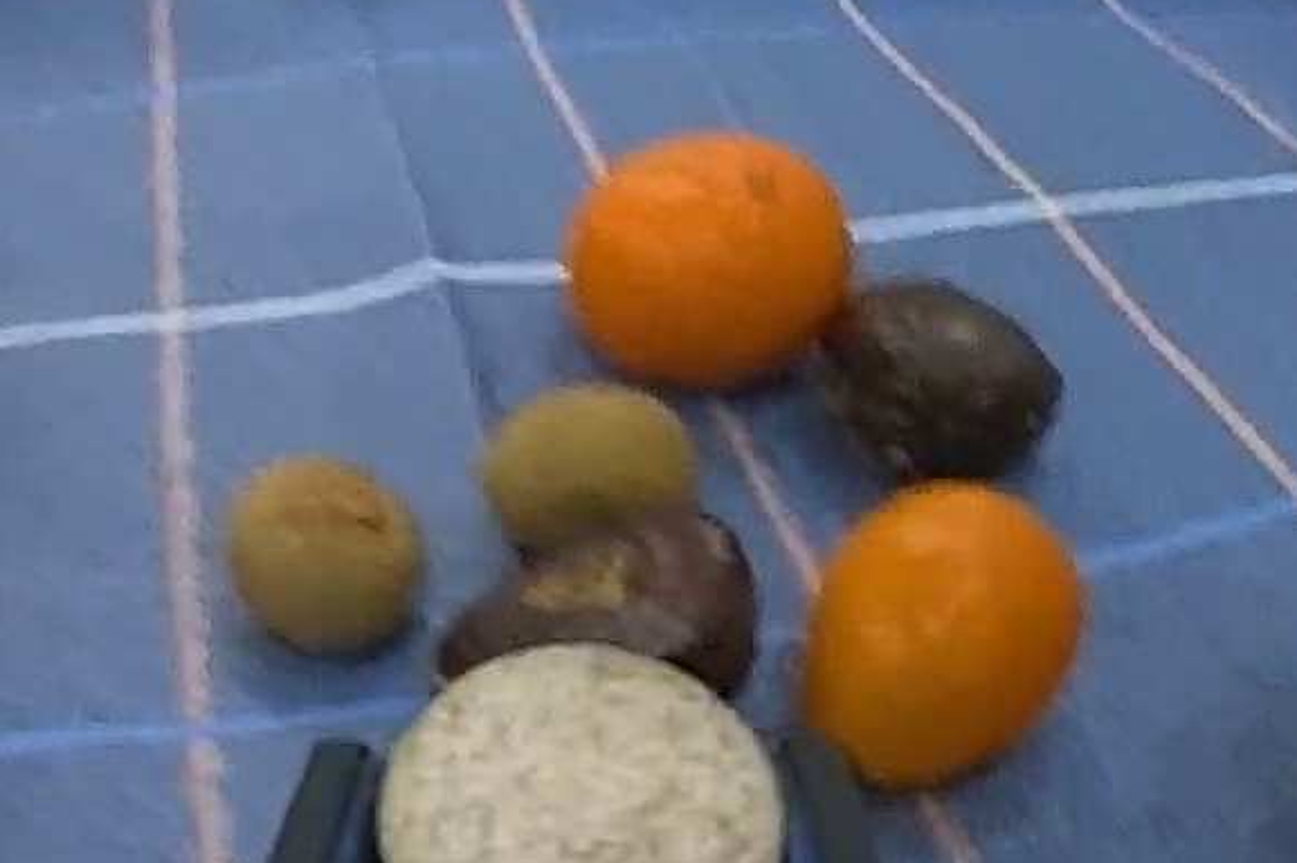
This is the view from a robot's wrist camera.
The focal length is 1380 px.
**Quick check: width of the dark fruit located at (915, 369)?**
3.6 cm

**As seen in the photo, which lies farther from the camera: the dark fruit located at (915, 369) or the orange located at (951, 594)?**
The dark fruit is the more distant one.

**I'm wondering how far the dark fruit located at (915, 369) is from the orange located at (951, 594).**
Around 5.1 cm, point to point.

